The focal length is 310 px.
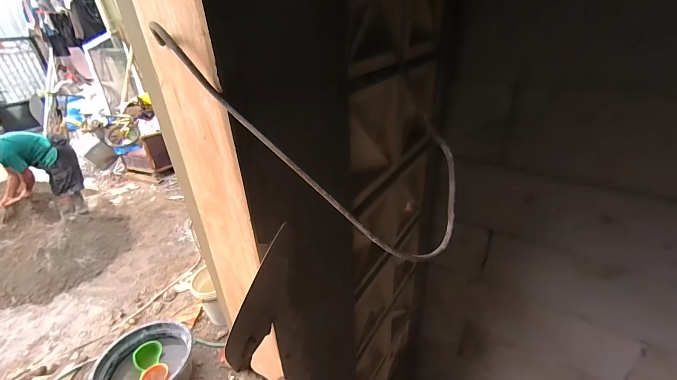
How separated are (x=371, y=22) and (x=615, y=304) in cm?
89.6

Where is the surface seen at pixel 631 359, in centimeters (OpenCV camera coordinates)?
(77.3, 44.6, 81.2)

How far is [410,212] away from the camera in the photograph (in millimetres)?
826

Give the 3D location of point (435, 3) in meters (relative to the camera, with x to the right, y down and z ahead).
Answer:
(0.192, -0.372, 0.613)

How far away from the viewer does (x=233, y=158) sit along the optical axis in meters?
0.275

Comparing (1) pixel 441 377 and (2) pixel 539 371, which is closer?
(2) pixel 539 371

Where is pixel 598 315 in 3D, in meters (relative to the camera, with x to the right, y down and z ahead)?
(0.679, 0.329, 0.803)

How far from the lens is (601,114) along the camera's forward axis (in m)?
0.641

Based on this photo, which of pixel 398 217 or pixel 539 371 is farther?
pixel 539 371

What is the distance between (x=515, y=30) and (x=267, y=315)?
2.477 feet

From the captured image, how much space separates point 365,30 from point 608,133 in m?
0.572

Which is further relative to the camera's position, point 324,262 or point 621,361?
point 621,361

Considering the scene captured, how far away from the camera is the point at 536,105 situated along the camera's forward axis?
2.316 feet

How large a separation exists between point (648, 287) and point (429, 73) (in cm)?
71.5

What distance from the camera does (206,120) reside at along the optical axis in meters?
0.277

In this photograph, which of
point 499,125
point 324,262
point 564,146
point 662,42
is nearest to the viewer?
point 324,262

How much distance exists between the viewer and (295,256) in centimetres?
39.7

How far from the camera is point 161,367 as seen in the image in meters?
1.825

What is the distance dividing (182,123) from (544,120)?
0.748 m

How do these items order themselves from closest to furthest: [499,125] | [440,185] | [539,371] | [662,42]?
[662,42]
[499,125]
[440,185]
[539,371]

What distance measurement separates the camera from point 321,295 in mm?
493

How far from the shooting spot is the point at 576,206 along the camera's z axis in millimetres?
729

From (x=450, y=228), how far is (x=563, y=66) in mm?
583
